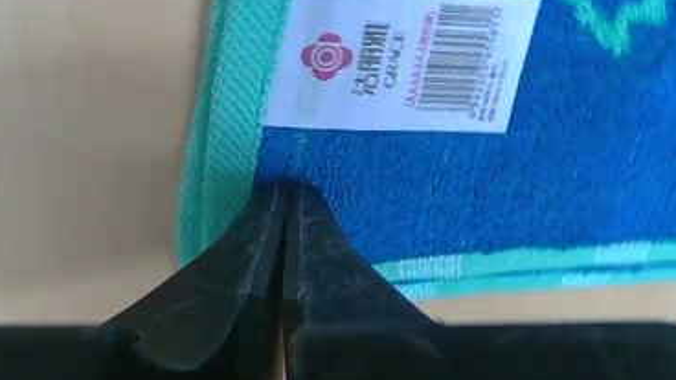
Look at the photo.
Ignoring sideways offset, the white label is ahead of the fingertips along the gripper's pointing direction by 1.5 centimetres.
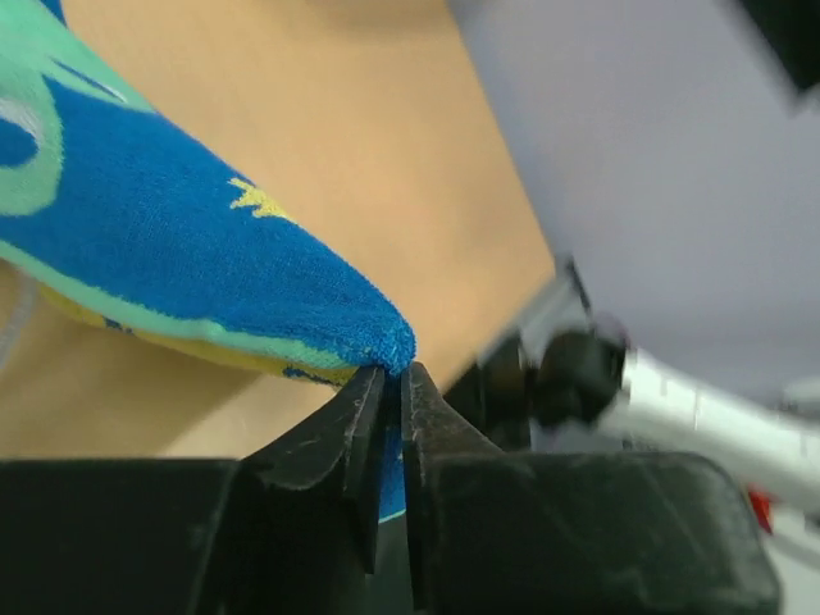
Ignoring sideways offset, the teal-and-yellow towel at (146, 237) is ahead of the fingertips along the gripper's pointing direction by 4.9 centimetres.
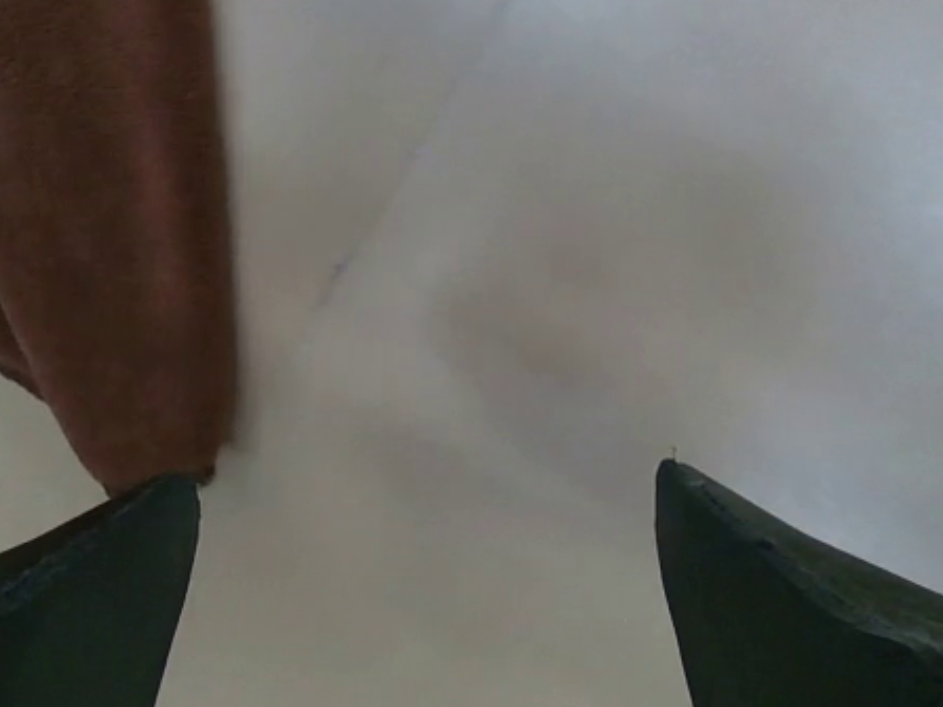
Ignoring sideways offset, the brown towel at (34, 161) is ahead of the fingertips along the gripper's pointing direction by 9.2 centimetres.
